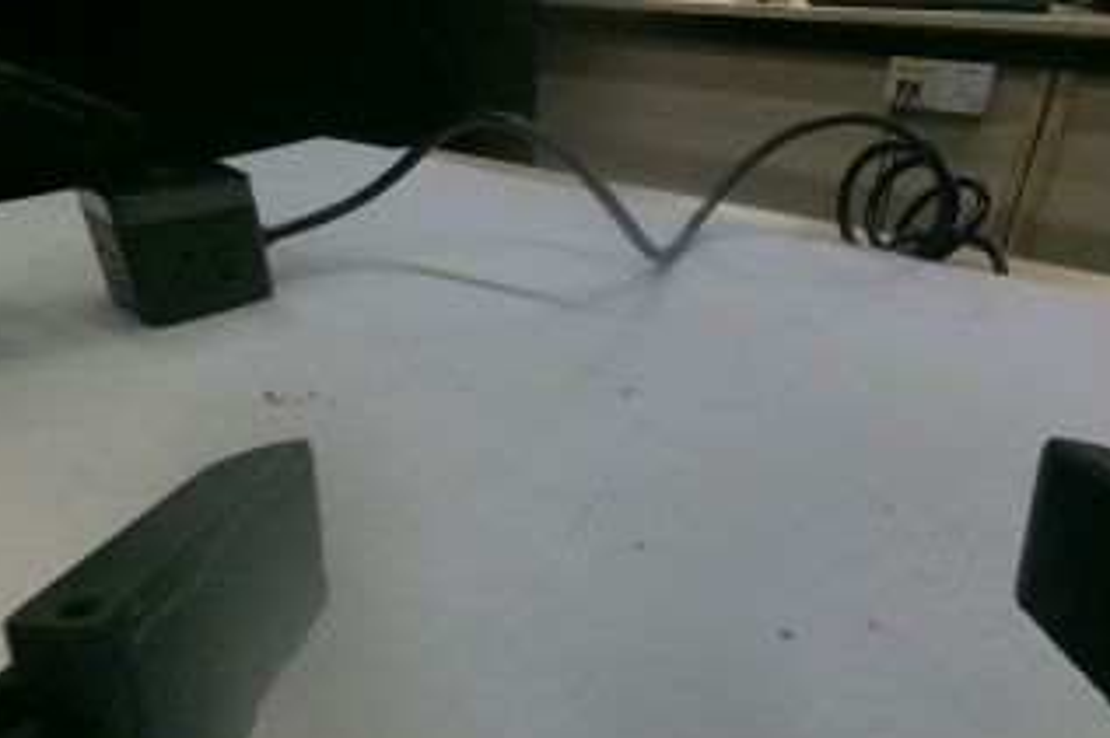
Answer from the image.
1. Where in the image can you see a wall outlet?
(940, 85)
2. What depth would a depth sensor at the camera report for the cube? Roughly is fine.
32 cm
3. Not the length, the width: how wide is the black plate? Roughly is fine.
Not in frame
